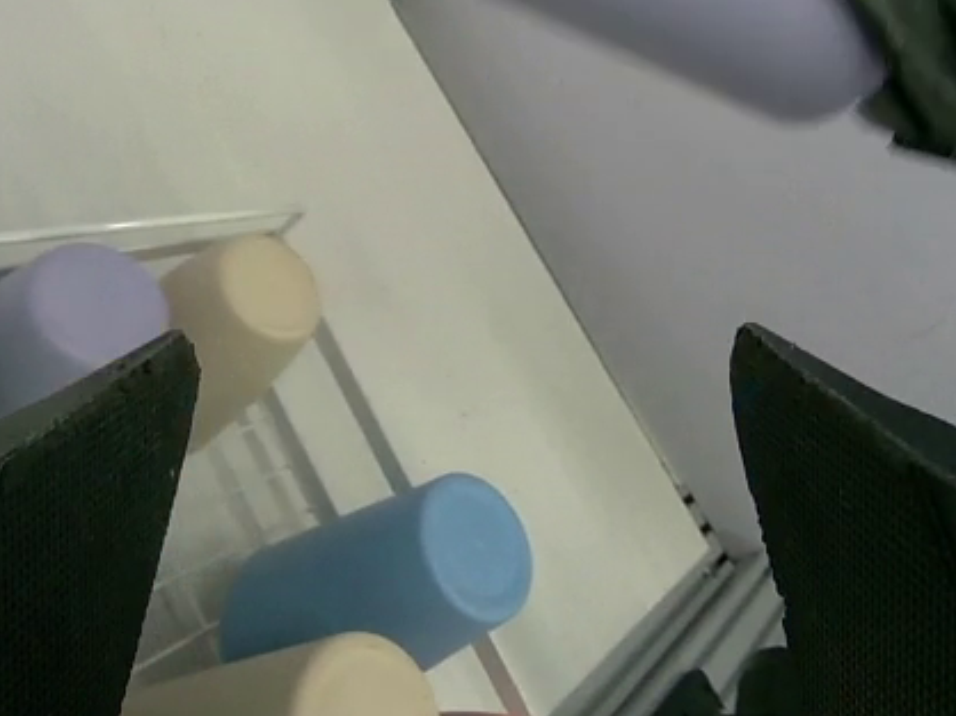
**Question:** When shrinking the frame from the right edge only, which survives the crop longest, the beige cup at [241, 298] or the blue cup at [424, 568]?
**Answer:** the beige cup

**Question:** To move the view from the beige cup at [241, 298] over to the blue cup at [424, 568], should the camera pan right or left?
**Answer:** right

